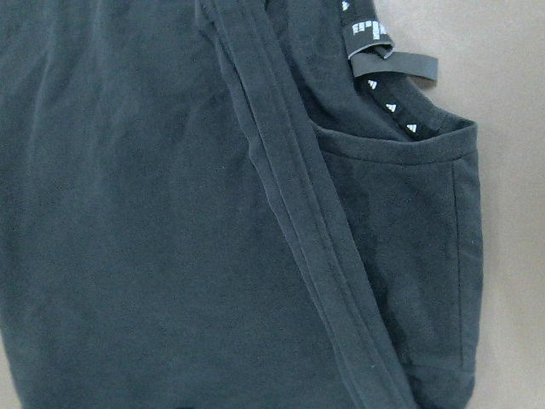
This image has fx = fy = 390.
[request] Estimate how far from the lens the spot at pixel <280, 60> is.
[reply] Looks like 26.9 cm.
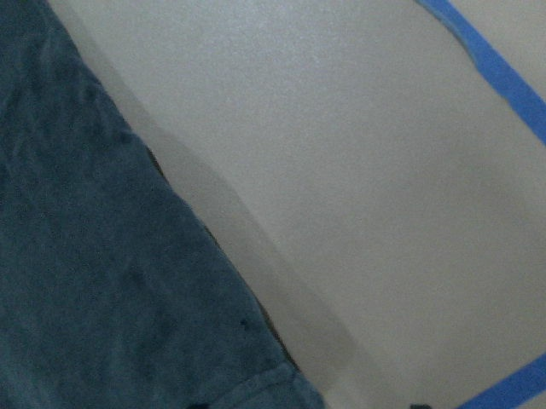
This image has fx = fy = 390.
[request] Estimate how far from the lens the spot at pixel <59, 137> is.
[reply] Looks like 19.9 cm.
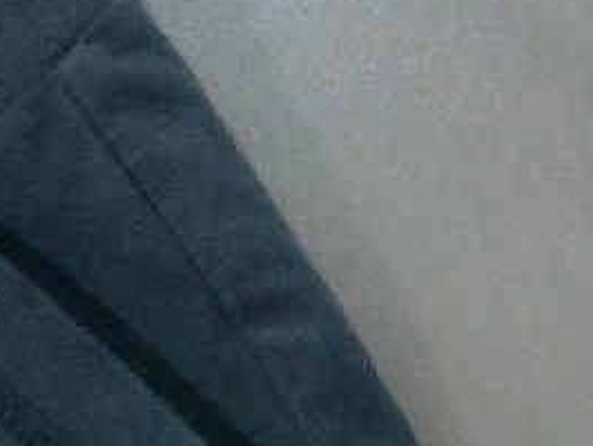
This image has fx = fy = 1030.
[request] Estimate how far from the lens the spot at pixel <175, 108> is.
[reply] Looks like 17.3 cm.
